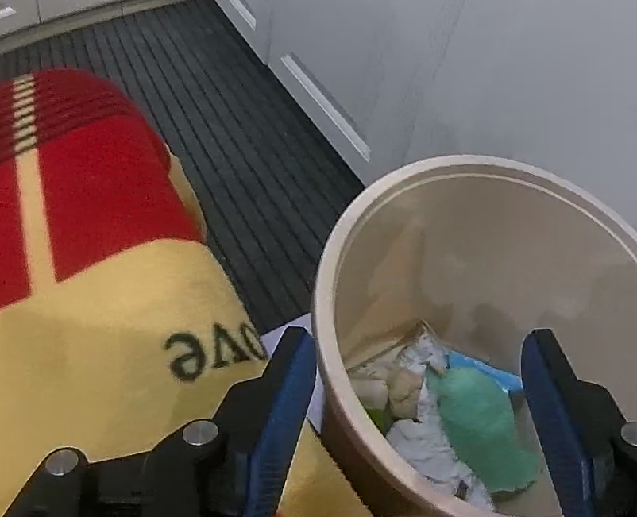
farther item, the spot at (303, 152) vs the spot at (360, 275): the spot at (303, 152)
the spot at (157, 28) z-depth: 113 centimeters
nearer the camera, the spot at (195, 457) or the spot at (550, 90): the spot at (195, 457)
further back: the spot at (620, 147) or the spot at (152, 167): the spot at (620, 147)
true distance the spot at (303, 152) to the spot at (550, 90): 56 centimeters
